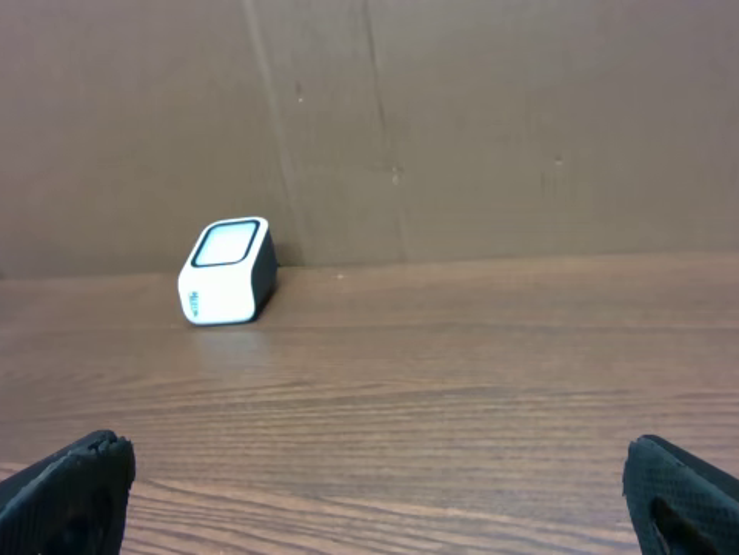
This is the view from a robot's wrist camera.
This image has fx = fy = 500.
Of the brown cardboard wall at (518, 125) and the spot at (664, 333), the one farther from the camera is the brown cardboard wall at (518, 125).
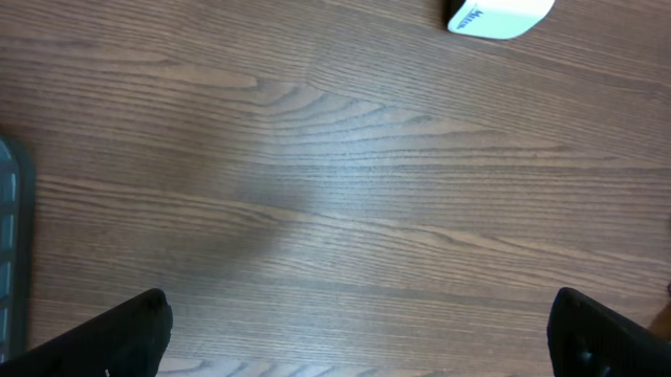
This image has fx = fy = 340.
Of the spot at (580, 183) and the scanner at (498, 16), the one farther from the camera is the spot at (580, 183).
